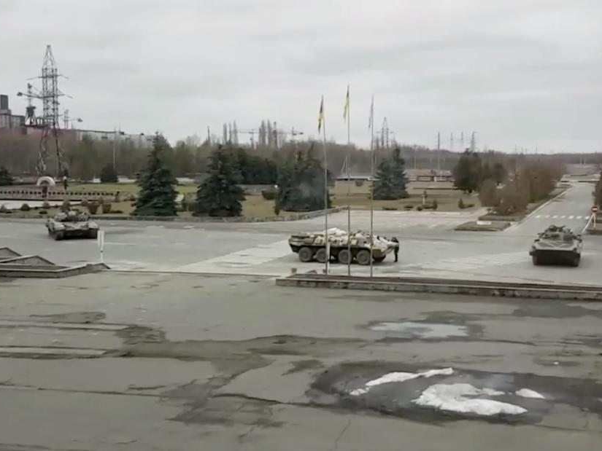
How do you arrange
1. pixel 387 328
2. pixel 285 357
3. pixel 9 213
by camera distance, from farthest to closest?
pixel 9 213, pixel 387 328, pixel 285 357

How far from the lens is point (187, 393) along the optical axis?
9237 millimetres

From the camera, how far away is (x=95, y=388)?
9452mm

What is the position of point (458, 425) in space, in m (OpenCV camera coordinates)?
(1.50, 1.91, 7.90)

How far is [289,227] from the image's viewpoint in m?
43.5

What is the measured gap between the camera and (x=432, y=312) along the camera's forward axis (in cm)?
1510

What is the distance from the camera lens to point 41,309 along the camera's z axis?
15637 millimetres

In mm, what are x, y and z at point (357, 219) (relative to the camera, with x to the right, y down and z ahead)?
(3368, -350, 49608)

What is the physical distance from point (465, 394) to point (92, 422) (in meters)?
3.91

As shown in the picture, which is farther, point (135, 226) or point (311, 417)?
point (135, 226)

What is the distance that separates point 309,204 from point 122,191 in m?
24.2

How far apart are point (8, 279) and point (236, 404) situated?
13.5 m

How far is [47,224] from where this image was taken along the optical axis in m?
38.8

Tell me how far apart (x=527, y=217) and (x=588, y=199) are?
80.0ft

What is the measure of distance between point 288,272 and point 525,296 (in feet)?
29.9

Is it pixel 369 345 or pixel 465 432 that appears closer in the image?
pixel 465 432

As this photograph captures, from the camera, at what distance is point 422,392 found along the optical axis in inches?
357

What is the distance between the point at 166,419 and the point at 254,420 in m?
0.88

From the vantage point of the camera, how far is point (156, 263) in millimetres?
27622

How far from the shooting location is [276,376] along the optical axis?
10015 millimetres

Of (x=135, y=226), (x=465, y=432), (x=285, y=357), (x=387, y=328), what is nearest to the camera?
(x=465, y=432)

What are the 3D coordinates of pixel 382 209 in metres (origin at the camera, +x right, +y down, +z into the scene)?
(5.95, -1.17, 60.21)

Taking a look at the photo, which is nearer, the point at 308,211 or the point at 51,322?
the point at 51,322
